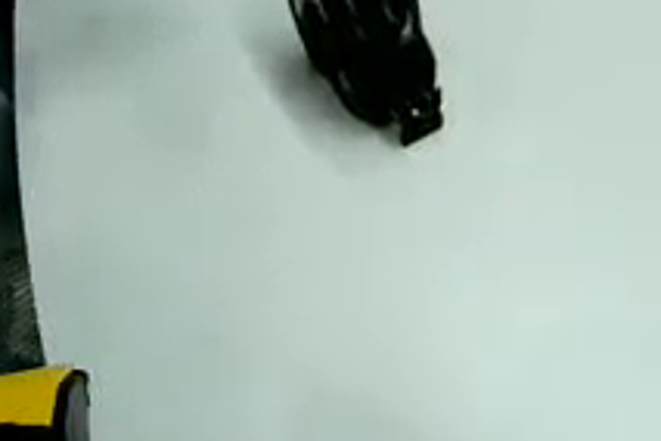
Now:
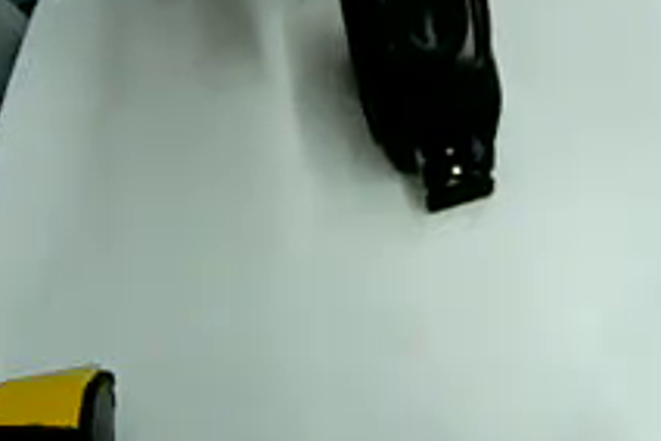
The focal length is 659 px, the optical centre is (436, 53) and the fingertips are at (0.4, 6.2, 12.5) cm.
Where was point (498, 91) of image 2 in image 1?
[431, 56]
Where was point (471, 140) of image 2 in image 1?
[421, 91]
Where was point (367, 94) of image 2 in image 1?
[338, 75]
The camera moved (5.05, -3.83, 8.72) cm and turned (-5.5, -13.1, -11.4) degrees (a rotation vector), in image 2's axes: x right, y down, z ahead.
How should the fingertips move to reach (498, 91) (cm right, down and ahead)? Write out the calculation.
Same point in image 1: (431, 56)
Lens distortion: small
Without the rotation = (431, 56) rotated by (5.5, 13.1, 11.4) degrees = (589, 6)
Disparity in x = 589 - 498 = 91 px
Pixels from centre = 589 - 436 = 153 px
Depth = (focal length · move right - pixels from centre · move ahead) / disparity = (659 · 5.05 - 153 · 8.72) / 91 = (3327.95 - 1334.16) / 91 = 1993.79 / 91 = 21.9 cm
Right of the camera = (x - centre x) · depth / focal length = (498 - 436) · 21.9 / 659 = 2.1 cm
Down from the camera = (y - centre y) · depth / focal length = (91 - 53) · 21.9 / 659 = 1.3 cm
From the fingertips = (right, down, depth) - fingertips = (2.1, 1.3, 21.9) - (0.4, 6.2, 12.5) = (1.7, -4.9, 9.4) cm
Between the fingers? no
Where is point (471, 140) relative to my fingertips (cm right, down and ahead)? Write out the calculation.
Same point in image 1: (421, 91)
Lens distortion: small
Without the rotation = (421, 91) rotated by (5.5, 13.1, 11.4) degrees = (572, 39)
Disparity in x = 572 - 471 = 101 px
Pixels from centre = 572 - 436 = 136 px
Depth = (focal length · move right - pixels from centre · move ahead) / disparity = (659 · 5.05 - 136 · 8.72) / 101 = (3327.95 - 1185.92) / 101 = 2142.03 / 101 = 21.2 cm
Right of the camera = (x - centre x) · depth / focal length = (471 - 436) · 21.2 / 659 = 1.1 cm
Down from the camera = (y - centre y) · depth / focal length = (140 - 53) · 21.2 / 659 = 2.8 cm
From the fingertips = (right, down, depth) - fingertips = (1.1, 2.8, 21.2) - (0.4, 6.2, 12.5) = (0.7, -3.4, 8.7) cm
Between the fingers? no
